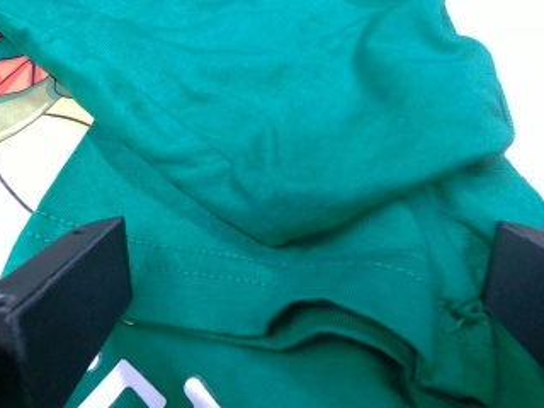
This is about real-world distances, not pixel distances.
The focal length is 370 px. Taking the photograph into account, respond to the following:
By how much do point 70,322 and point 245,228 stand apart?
0.041 meters

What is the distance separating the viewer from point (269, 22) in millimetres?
137

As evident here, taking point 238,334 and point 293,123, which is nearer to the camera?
point 238,334

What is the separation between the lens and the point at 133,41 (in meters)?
0.134

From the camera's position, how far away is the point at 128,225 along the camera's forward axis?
0.092 m

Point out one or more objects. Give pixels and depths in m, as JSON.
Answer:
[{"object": "folded sleeve", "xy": [274, 128], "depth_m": 0.105}, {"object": "stitched hem", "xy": [334, 320], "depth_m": 0.079}]

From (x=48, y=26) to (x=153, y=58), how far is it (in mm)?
47

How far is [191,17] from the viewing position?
13.6cm

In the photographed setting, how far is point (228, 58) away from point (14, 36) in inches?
3.09

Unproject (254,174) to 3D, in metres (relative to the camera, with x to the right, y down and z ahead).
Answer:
(-0.005, -0.008, 0.095)

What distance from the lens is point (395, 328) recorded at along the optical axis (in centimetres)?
7.6

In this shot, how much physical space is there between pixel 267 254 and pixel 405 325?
3.4 cm

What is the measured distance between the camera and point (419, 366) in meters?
0.076

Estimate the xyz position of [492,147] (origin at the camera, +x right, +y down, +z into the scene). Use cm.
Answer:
(5.5, -1.4, 9.3)

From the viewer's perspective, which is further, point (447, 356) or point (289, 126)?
point (289, 126)

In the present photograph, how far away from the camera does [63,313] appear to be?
0.200 ft

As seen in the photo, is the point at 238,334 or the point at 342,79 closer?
the point at 238,334

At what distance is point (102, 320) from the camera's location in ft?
0.240
